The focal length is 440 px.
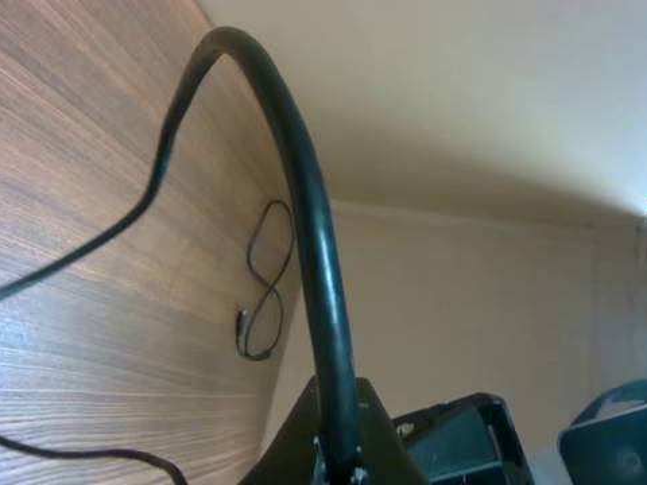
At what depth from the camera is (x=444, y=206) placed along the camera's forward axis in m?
1.003

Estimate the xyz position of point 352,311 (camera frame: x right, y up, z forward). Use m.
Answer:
(0.068, -0.162, 1.020)

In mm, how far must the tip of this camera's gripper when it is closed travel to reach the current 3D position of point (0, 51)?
431

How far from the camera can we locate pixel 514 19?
0.504m

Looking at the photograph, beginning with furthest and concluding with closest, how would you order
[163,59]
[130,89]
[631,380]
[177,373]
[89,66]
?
[631,380], [177,373], [163,59], [130,89], [89,66]

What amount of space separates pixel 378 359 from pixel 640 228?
2.072 feet

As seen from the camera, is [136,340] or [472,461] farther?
[136,340]

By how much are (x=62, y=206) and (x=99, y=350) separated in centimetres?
17.4

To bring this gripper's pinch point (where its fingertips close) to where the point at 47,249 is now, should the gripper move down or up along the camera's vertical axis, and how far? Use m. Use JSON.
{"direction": "up", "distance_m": 0.027}

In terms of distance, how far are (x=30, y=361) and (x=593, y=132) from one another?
0.796 metres

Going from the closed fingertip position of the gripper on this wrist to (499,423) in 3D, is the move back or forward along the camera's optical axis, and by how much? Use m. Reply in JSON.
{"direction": "forward", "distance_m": 0.061}

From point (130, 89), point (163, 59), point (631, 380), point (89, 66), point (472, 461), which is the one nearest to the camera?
point (472, 461)

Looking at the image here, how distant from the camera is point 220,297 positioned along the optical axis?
2.432 ft

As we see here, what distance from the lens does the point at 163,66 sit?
54.8 centimetres

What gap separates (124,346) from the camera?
0.549 metres

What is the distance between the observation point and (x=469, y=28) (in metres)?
0.530

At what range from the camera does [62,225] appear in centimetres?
44.6

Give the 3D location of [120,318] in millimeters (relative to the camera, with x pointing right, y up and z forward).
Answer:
(-244, -92, 535)

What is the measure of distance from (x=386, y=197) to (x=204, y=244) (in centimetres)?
49.8

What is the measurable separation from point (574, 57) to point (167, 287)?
2.013 ft

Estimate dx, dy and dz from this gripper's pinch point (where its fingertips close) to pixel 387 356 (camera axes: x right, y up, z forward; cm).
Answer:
(13.9, -21.8, 86.6)

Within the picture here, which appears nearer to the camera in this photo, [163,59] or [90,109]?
[90,109]

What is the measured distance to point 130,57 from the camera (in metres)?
0.497

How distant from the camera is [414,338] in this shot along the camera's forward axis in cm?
95.6

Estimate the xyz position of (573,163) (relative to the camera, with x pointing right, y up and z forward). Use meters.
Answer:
(0.441, 0.139, 0.748)

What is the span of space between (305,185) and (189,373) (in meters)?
0.684

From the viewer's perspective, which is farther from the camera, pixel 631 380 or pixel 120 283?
pixel 631 380
